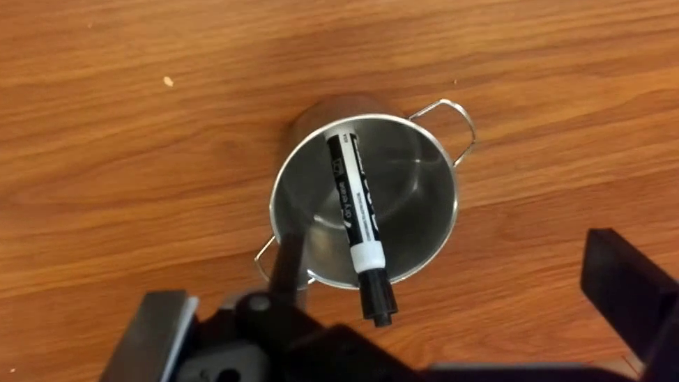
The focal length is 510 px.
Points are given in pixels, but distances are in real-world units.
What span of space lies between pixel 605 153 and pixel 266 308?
28.4 centimetres

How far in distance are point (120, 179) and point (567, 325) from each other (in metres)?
0.319

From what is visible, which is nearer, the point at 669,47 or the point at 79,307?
the point at 669,47

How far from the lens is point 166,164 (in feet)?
1.009

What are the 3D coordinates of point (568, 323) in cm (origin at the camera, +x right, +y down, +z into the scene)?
(16.7, 9.6, 36.6)

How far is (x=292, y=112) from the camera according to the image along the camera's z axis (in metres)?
0.300

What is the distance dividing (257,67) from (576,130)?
0.198m

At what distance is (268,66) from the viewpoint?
0.289 metres

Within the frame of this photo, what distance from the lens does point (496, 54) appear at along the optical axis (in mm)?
294

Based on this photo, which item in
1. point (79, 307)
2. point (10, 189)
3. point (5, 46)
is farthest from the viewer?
point (79, 307)

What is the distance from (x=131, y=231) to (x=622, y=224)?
0.321m

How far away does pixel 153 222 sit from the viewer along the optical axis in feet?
1.052

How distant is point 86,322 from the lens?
1.129 ft

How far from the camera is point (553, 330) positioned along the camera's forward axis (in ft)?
1.204

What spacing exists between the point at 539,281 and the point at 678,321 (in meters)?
0.271

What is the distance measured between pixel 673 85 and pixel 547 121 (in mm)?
80

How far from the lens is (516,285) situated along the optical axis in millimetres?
352

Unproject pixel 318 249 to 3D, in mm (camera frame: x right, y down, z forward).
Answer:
(-12, 33, 284)

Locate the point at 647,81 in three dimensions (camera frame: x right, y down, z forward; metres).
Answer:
(0.188, -0.067, 0.305)

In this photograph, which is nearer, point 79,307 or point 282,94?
point 282,94

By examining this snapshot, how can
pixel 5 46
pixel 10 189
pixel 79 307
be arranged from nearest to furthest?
pixel 5 46, pixel 10 189, pixel 79 307

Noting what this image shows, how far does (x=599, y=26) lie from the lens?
0.956 feet

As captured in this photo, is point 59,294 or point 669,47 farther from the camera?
point 59,294
